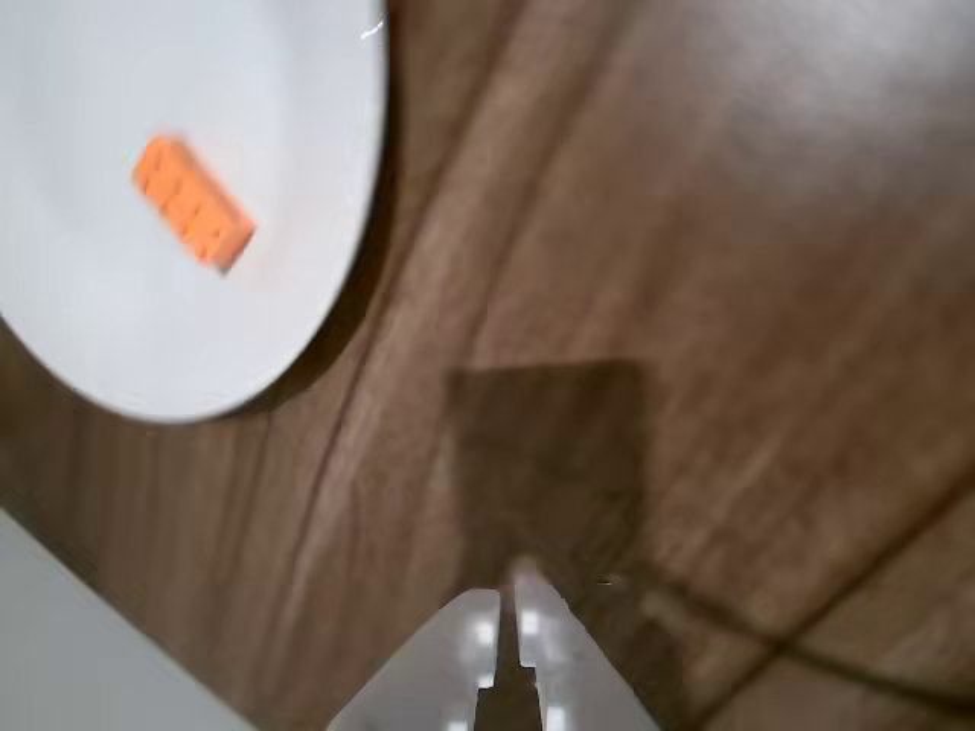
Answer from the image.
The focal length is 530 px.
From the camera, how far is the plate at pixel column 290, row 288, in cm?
Approx. 15.7cm.
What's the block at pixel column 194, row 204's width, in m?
Approx. 0.022m.
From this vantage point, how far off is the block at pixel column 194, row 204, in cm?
Approx. 16.3cm.
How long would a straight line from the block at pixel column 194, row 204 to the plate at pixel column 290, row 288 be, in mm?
Approx. 41mm.
